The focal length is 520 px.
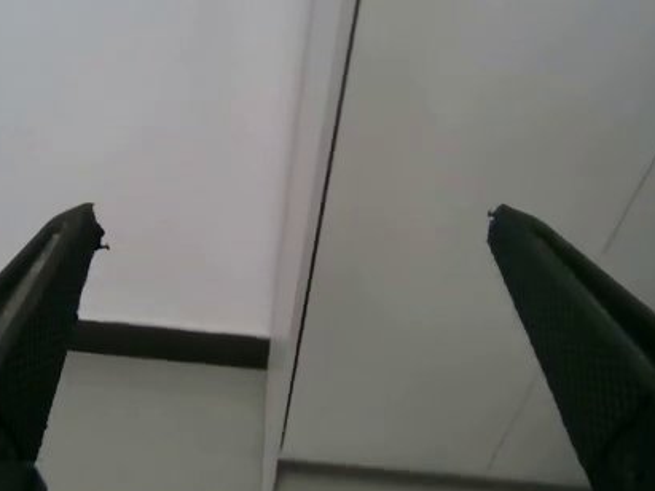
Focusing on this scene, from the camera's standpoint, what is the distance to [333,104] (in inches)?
14.09

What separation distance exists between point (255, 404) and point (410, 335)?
1.138 ft

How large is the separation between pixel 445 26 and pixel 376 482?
0.573m

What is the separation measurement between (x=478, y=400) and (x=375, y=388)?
0.362 ft

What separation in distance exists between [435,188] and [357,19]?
5.50 inches

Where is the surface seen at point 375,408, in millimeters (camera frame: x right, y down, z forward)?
(47, 168, 548)

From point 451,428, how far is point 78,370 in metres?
0.524

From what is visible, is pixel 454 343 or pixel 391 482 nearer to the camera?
pixel 454 343

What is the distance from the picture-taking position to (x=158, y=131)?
61.3 cm

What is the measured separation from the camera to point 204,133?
621 millimetres

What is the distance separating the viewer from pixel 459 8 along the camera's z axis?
0.337m

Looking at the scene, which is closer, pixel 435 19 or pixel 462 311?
pixel 435 19

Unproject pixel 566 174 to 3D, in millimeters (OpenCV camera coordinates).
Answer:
(176, -53, 412)

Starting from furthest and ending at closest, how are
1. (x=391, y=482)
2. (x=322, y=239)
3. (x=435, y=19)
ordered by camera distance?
(x=391, y=482) → (x=322, y=239) → (x=435, y=19)

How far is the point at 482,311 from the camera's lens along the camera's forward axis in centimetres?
48.1

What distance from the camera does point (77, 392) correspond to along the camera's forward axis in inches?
27.70

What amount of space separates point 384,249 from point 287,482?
1.287ft

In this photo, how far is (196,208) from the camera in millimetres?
669

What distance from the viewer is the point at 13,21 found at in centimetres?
53.3

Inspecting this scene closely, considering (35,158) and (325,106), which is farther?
(35,158)

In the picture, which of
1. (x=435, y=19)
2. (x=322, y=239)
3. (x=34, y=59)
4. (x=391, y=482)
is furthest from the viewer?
(x=391, y=482)

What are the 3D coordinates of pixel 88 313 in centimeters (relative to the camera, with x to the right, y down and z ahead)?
(-35.7, 10.1, 73.2)

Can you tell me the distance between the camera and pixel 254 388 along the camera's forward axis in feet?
2.512
